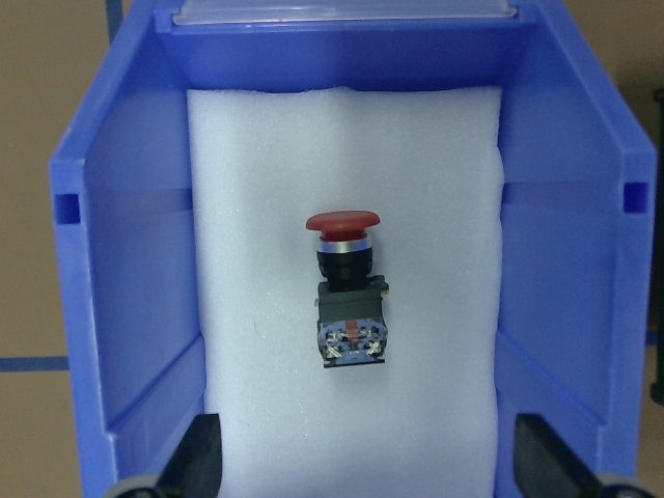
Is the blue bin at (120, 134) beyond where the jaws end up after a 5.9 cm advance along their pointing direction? no
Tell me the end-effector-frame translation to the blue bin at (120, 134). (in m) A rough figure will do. left by 0.10 m, up by 0.10 m, forward by 0.04 m
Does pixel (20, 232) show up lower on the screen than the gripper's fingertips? no
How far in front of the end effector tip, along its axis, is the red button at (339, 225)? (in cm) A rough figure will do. 9 cm
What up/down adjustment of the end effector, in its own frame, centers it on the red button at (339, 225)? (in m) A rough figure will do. up by 0.06 m
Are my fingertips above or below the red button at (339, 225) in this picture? below
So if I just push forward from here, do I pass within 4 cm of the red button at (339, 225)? no
